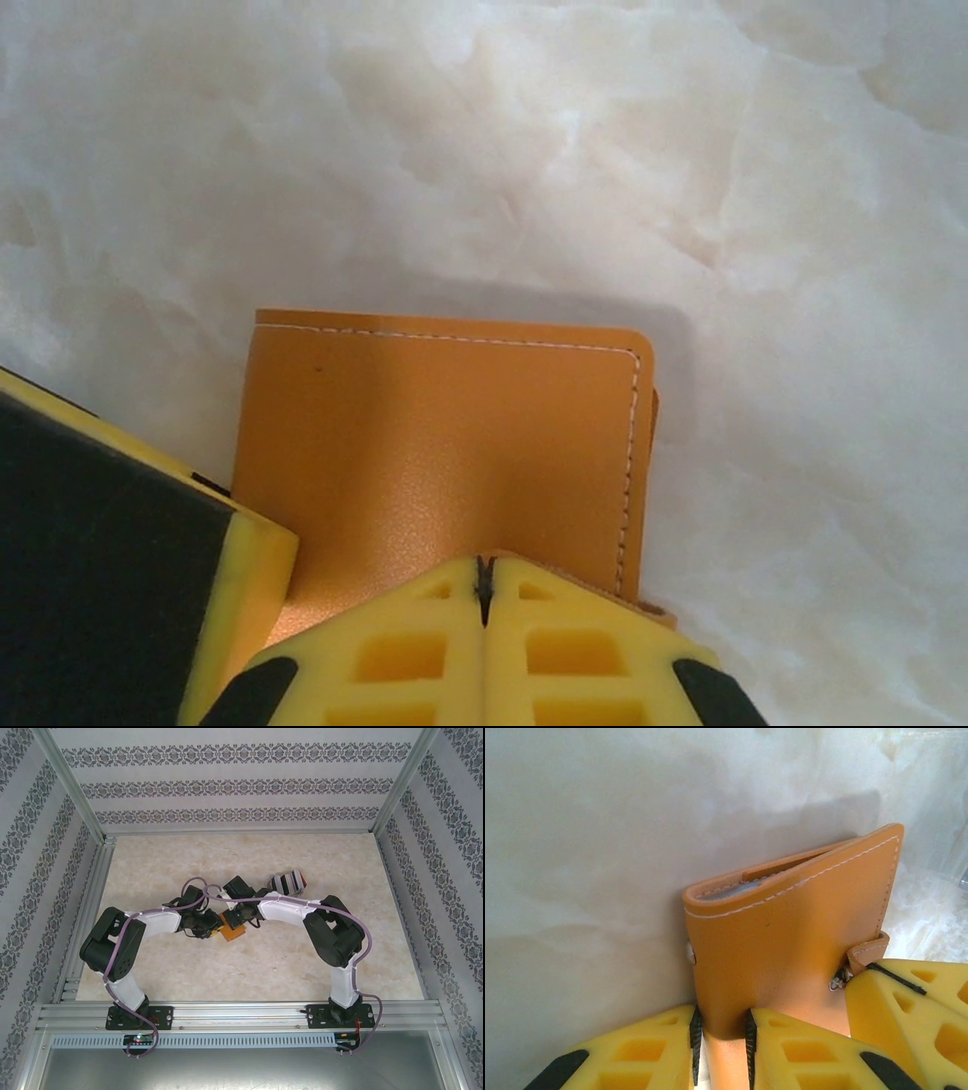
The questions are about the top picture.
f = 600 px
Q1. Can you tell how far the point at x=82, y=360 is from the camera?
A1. 128 mm.

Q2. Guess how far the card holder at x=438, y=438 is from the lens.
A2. 103 mm.

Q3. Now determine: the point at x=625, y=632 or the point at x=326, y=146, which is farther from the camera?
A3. The point at x=326, y=146.

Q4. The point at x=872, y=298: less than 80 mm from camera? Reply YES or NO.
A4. NO.

